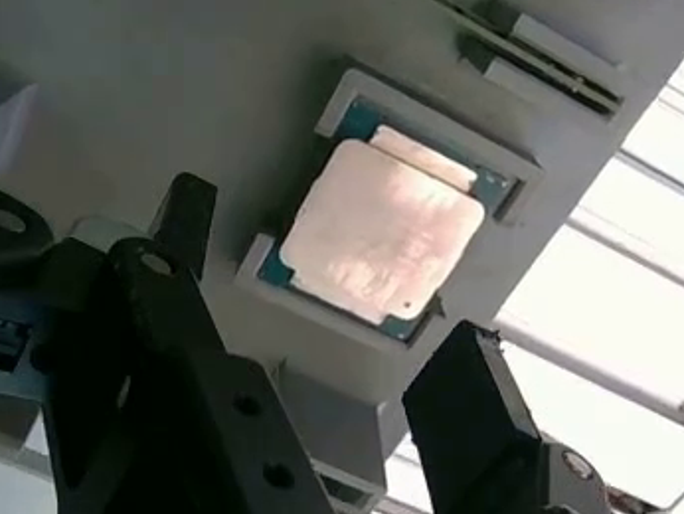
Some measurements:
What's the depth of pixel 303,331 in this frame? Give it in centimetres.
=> 23.2 centimeters
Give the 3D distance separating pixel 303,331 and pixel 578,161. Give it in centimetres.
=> 8.9 centimeters
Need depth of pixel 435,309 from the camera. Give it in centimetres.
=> 22.0 centimeters
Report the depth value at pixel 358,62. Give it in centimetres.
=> 20.0 centimeters
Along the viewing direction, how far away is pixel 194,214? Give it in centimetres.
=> 13.3 centimeters
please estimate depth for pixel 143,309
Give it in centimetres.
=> 9.8 centimeters
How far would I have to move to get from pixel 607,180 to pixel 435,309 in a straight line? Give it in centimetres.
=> 5.9 centimeters
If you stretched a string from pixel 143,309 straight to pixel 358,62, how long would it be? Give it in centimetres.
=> 12.0 centimeters
